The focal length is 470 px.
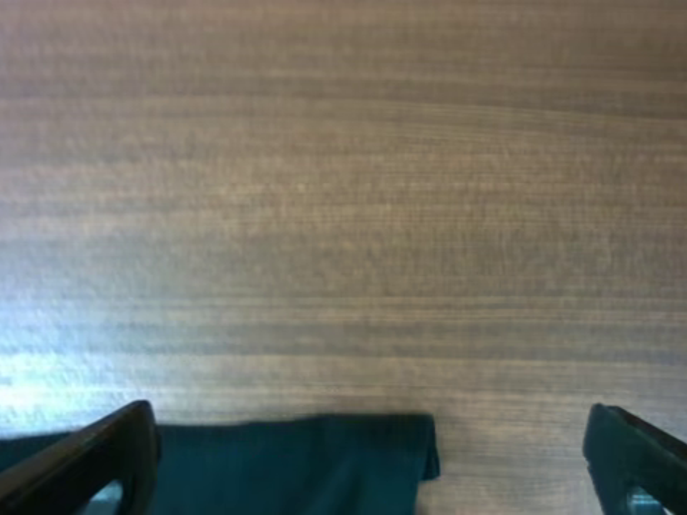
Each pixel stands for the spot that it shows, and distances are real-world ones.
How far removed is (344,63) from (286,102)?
0.124ft

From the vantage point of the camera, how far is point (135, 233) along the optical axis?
0.22 metres

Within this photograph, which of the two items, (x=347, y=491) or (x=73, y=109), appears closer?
(x=347, y=491)

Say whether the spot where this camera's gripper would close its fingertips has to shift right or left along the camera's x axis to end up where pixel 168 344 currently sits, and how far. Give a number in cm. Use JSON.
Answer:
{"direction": "left", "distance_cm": 8.0}

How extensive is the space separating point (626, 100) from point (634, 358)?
13.1cm

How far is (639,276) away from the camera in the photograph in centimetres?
19.0

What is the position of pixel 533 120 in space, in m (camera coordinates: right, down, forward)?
(0.094, -0.068, 0.223)

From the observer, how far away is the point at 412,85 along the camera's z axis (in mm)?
236

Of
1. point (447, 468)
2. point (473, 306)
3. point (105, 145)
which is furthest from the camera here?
point (105, 145)

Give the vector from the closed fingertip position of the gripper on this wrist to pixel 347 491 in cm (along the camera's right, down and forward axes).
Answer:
(-0.6, 5.2, 7.7)

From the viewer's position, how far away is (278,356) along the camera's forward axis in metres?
0.19

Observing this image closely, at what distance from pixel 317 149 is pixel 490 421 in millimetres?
144

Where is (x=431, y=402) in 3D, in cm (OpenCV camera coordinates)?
(3.5, 5.7, 18.0)

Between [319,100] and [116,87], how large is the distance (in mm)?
107

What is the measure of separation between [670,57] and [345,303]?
216mm

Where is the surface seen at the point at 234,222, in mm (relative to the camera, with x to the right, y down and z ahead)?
(-49, -16, 216)

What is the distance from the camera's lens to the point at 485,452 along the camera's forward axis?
17.1cm

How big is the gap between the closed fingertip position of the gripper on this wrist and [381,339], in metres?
0.10

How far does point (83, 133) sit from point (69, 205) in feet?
0.13

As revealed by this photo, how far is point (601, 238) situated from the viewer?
198 mm

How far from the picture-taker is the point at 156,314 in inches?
8.00

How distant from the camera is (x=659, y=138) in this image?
21.4 centimetres

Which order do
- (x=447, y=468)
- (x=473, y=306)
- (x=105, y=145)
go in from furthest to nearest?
(x=105, y=145)
(x=473, y=306)
(x=447, y=468)

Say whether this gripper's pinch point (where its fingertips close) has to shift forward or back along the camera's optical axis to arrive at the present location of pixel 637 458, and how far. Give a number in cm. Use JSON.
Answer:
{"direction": "back", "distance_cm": 2.4}

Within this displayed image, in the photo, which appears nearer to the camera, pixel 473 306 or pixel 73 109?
pixel 473 306

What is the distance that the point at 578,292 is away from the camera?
0.19 m

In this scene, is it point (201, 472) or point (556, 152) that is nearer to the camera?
point (201, 472)
